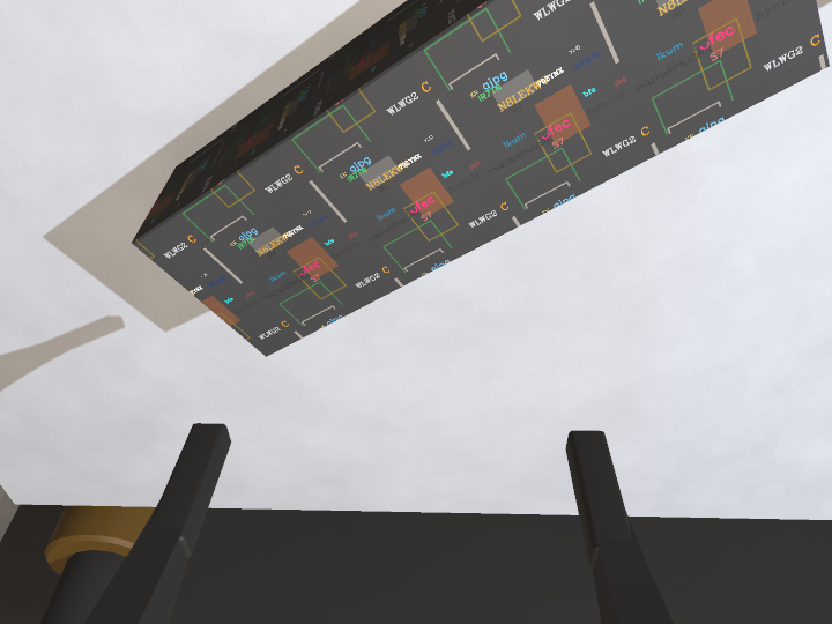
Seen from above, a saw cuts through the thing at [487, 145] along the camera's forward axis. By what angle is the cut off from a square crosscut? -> 33°.
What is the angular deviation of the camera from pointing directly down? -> 42°.
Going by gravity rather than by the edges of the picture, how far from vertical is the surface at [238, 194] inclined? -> 90°.
